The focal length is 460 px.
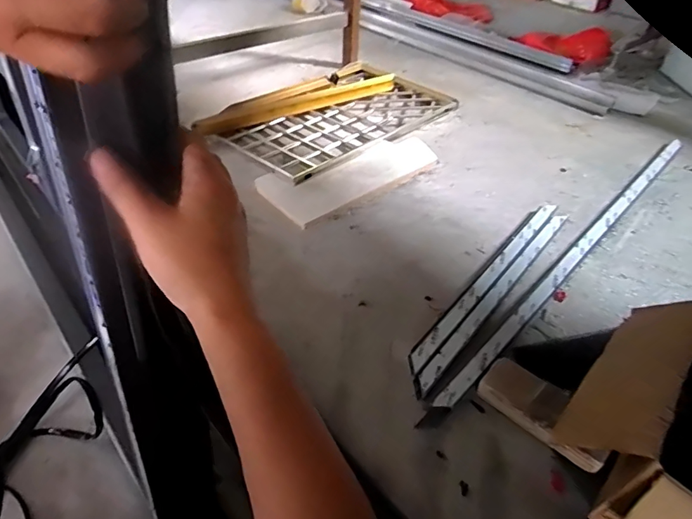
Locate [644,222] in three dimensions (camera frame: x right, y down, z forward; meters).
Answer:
(0.738, -0.091, 1.144)

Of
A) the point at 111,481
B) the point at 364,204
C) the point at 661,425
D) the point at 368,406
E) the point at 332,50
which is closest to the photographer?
the point at 661,425

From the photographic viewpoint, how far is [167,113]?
10.72 inches

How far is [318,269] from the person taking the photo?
1.006 metres

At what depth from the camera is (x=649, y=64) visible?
200.5cm

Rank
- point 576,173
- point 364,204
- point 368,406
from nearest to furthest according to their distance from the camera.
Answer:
1. point 368,406
2. point 364,204
3. point 576,173

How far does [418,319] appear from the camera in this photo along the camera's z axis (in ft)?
2.946

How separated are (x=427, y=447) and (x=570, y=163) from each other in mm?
1011

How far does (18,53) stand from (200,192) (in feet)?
0.352

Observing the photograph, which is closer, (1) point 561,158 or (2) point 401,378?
(2) point 401,378

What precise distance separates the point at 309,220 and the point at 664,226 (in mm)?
870

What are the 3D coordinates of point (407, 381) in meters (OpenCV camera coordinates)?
(0.105, 0.209, 0.793)

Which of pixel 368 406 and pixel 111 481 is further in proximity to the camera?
pixel 368 406

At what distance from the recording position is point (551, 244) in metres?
1.085

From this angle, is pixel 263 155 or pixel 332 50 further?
pixel 332 50

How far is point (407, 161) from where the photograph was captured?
1331mm

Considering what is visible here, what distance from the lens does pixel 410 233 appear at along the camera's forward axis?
3.620 ft

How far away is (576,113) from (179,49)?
4.383ft

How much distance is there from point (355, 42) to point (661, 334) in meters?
1.614

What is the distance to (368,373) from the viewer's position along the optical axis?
794 mm

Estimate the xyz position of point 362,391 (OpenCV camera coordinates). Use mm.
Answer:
(28, 224, 782)

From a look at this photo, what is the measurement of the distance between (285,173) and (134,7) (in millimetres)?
1038

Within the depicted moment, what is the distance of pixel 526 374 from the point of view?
0.766 meters
